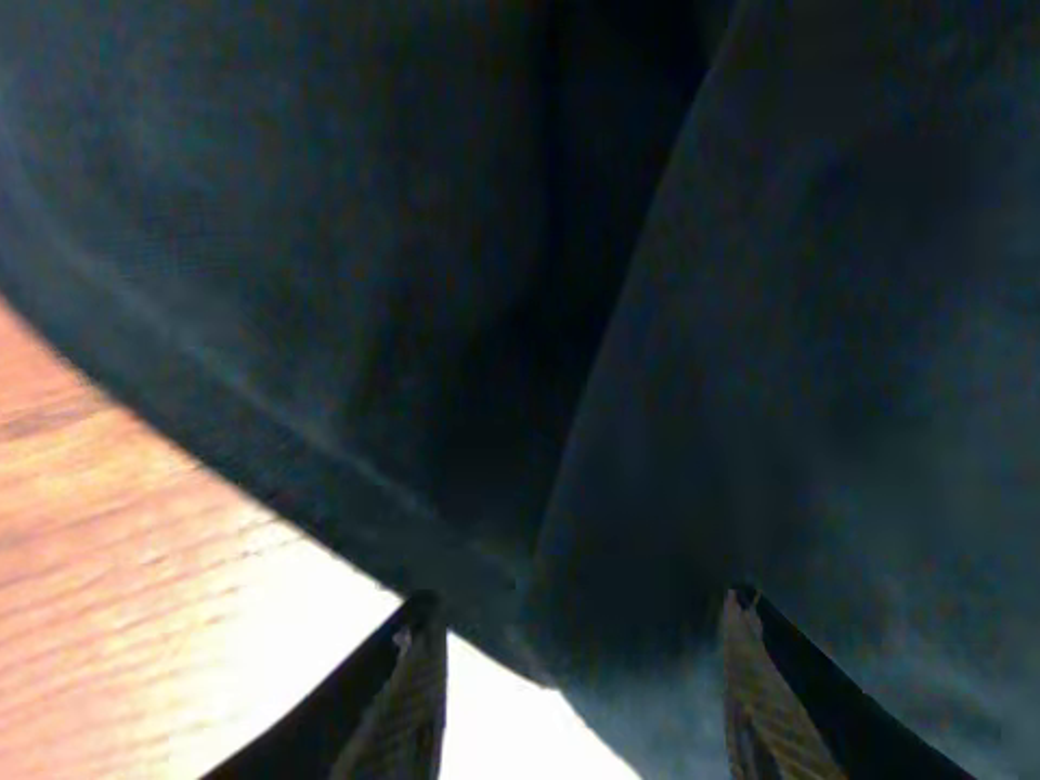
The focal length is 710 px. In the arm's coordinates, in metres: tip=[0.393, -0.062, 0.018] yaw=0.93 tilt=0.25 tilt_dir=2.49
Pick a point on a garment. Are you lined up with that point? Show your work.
Garment: at (651, 302)
Spot straight below the gripper: (577, 553)
Error right in the picture ≈ 0.012 m
Error up in the picture ≈ 0.044 m
Picture right, in the arm's axes = (cos(yaw), sin(yaw)) = (cos(0.93), sin(0.93)) = (0.598, 0.802)
Picture up, in the arm's axes = (-sin(yaw), cos(yaw)) = (-0.802, 0.598)
Move = error right · picture right + error up · picture up = 0.012 · (0.598, 0.802) + 0.044 · (-0.802, 0.598) = (-0.028, 0.036) m
New position = tip + move = (0.393, -0.062) + (-0.028, 0.036) = (0.365, -0.026) m
Distance to move = √((-0.028)² + 0.036²) = 0.046 m
Lined up (within 0.02 m)? 0.046 ≥ 0.02, so no
